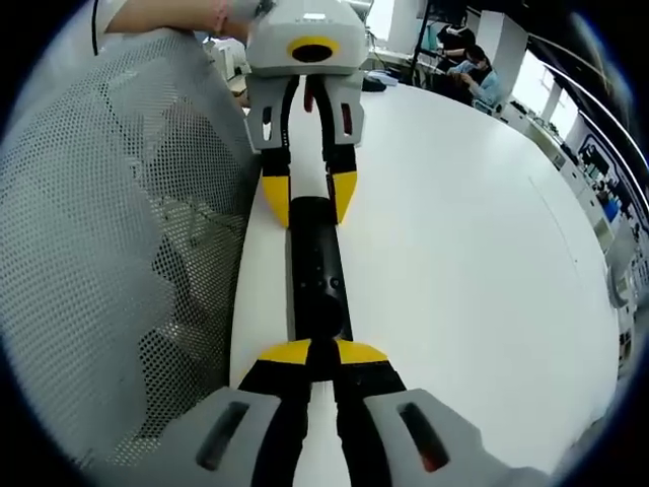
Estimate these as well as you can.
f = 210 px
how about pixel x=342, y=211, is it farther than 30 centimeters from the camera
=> nope
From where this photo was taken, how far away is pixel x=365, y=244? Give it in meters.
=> 0.185
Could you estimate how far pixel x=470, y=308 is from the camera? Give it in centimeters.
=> 15.3
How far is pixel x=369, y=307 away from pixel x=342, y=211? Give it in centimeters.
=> 8.2
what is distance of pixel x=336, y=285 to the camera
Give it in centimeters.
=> 14.8
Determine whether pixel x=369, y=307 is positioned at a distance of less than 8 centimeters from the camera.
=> nope
